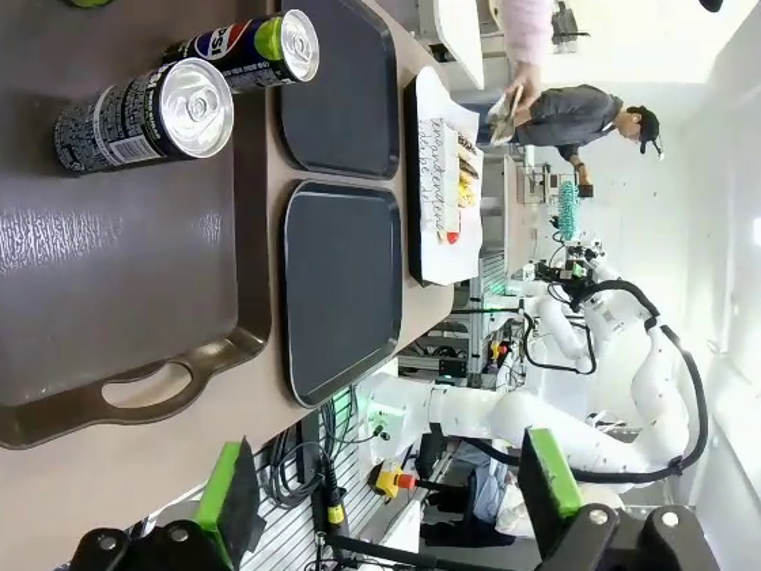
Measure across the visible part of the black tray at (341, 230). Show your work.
Real span ≈ 26.8 cm
Edges: (342, 186), (342, 388)
Span in the image = 388 - 186 = 202 px
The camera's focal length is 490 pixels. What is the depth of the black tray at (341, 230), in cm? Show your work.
Distance from the camera = focal length * real span / span in the image = 490 * 26.8 / 202 = 65.0 cm
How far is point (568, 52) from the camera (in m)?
3.552
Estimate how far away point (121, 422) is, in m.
0.295
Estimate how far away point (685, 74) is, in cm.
312.8
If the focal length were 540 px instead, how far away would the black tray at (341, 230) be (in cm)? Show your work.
Distance from the camera = focal length * real span / span in the image = 540 * 26.8 / 202 = 71.6 cm
